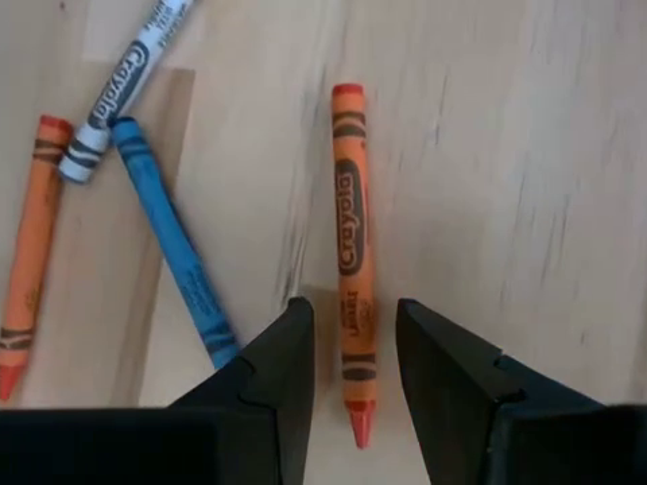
Q1. Tell me the distance from the viewpoint to the surface at (37, 117). (Unit: cm) A rough figure will do. Write numbers in words.
A1. fifteen centimetres

Q2. Tell me the distance from the viewpoint to the surface at (0, 372). (Unit: cm) A rough figure will do. Write numbers in words.
A2. fourteen centimetres

Q3. Tell me the distance from the viewpoint to the surface at (255, 152). (Unit: cm) A rough figure will do. Write numbers in words.
A3. twelve centimetres

Q4. Tell me the distance from the viewpoint to the surface at (582, 388). (Unit: cm) A rough figure will do. Write numbers in words.
A4. ten centimetres

Q5. Tell me the distance from the viewpoint to the surface at (413, 404). (Unit: cm) A rough figure will do. Write numbers in words.
A5. nine centimetres

